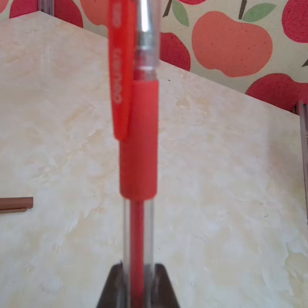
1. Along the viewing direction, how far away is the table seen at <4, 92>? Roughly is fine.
43 cm
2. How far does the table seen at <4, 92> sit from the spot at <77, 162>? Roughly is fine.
19 cm
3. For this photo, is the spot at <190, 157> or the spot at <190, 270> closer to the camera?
The spot at <190, 270>
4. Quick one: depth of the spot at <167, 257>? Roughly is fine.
31 cm
